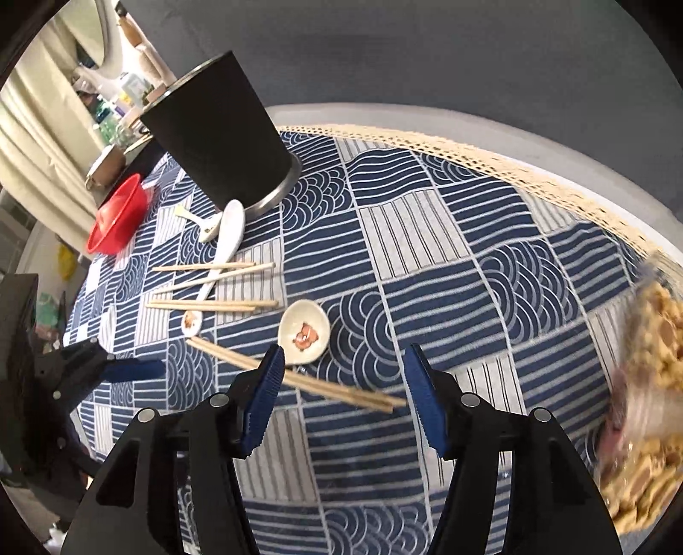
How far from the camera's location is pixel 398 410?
14.8cm

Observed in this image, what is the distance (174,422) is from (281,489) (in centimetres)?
12.7

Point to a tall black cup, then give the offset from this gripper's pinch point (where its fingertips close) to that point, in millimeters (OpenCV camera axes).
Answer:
(218,132), offset (-105, -165, 50)

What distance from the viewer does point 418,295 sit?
0.577 ft

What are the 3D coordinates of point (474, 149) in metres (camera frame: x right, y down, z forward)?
(0.137, -0.138, 0.219)

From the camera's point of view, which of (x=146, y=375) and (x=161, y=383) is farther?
(x=161, y=383)

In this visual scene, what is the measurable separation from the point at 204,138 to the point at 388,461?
0.914 feet

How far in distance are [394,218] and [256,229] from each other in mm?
136

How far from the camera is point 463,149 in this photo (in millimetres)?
222

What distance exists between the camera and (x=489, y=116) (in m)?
0.219

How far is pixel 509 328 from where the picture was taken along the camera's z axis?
0.146m

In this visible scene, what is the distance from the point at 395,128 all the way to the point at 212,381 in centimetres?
32.8

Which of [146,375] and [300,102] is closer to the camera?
[146,375]

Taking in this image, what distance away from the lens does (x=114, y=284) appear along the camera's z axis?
0.316 m

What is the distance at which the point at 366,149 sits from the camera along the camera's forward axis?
25.7 cm

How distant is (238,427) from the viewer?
0.218 feet

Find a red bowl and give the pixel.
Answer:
(115, 214)

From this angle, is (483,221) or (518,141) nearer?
(483,221)

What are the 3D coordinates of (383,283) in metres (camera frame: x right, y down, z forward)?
(0.030, -0.001, 0.187)
